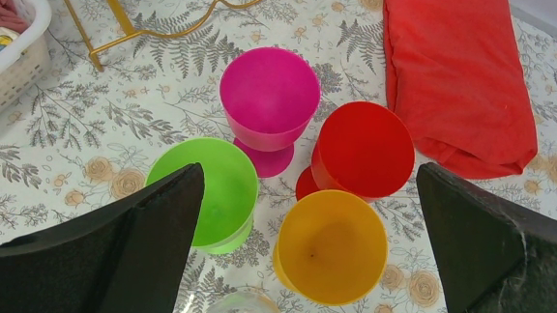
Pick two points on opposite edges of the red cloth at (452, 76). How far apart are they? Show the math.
Real size ≈ 20.2 cm
Edges: (386, 83), (522, 70)
Apparent size = √((522 - 386)² + (83 - 70)²) = 137 px
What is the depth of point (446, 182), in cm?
12.0
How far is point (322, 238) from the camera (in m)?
0.367
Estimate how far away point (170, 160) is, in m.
0.291
